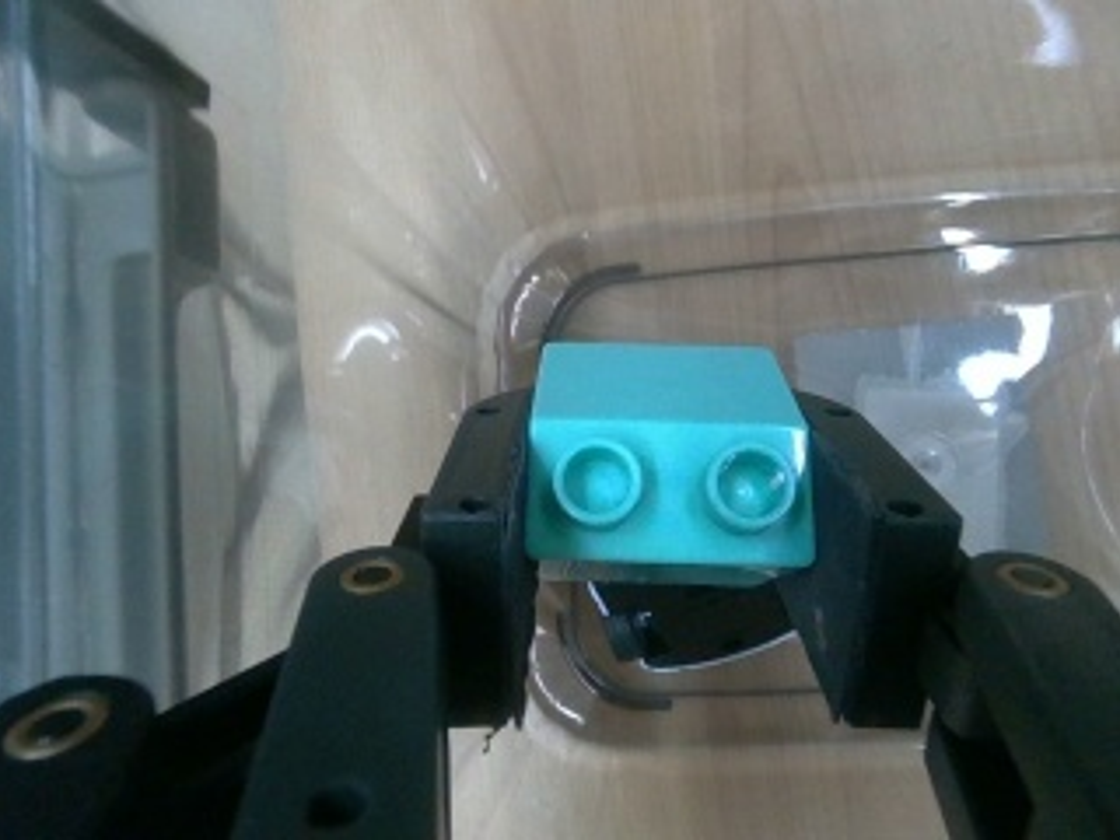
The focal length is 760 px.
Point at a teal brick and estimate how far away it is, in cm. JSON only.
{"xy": [670, 484], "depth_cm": 9.2}
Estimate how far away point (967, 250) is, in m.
0.177
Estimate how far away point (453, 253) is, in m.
0.188
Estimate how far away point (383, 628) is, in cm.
6.4
